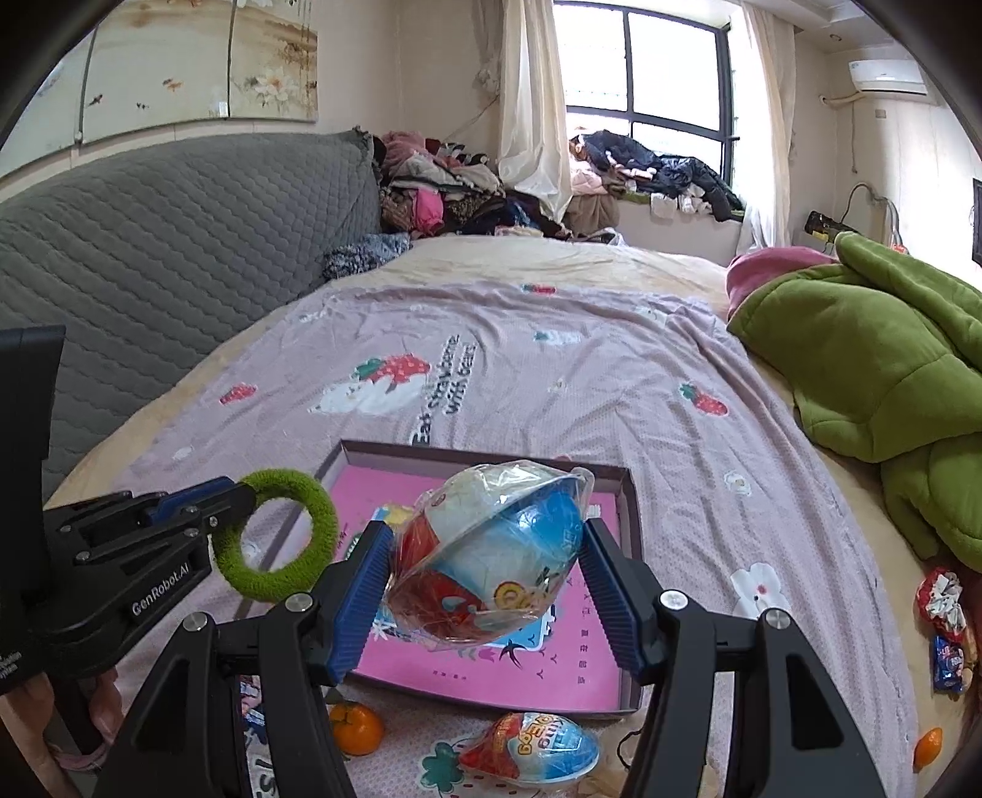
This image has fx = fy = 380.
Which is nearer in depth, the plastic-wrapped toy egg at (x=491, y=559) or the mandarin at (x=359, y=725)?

plastic-wrapped toy egg

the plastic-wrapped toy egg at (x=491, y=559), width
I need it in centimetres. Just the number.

5.1

